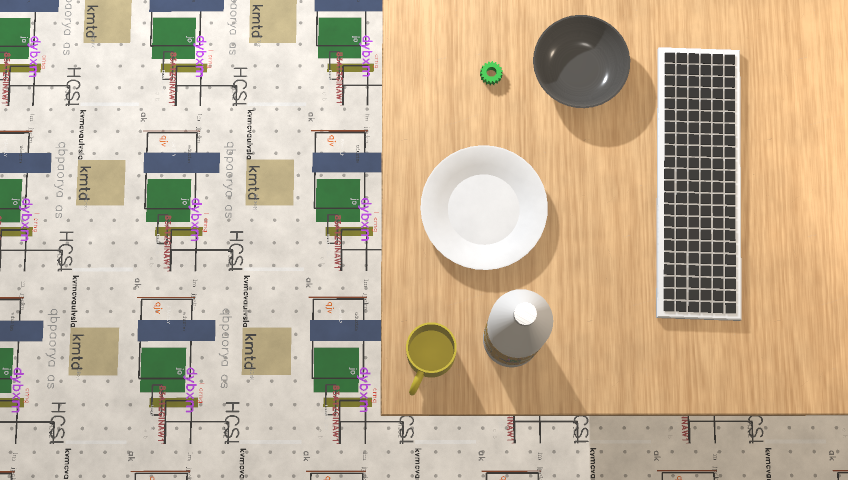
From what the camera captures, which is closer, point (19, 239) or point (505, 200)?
point (505, 200)

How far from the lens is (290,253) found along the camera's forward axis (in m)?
2.909

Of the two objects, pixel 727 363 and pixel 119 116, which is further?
pixel 119 116

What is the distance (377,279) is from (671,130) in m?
0.904

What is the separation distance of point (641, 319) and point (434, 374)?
338mm

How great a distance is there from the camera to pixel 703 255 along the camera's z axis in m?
2.146

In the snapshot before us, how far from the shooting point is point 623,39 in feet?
7.158

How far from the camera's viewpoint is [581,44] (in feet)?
7.284

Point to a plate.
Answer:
[484,207]

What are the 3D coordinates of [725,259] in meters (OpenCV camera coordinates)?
(0.467, 0.030, 2.145)

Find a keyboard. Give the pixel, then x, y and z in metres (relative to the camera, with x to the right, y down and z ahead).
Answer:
(698, 184), at (0.429, -0.087, 2.166)

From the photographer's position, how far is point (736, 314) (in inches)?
83.97

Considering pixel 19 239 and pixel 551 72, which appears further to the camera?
pixel 19 239

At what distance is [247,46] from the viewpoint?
9.810 feet

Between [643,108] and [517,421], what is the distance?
87.9 cm

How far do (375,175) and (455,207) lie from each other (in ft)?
2.575

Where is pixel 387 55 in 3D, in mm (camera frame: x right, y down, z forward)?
(-59, -296, 2222)

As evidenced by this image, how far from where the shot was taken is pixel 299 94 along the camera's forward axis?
9.747ft

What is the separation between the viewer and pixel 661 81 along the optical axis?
219.9 cm
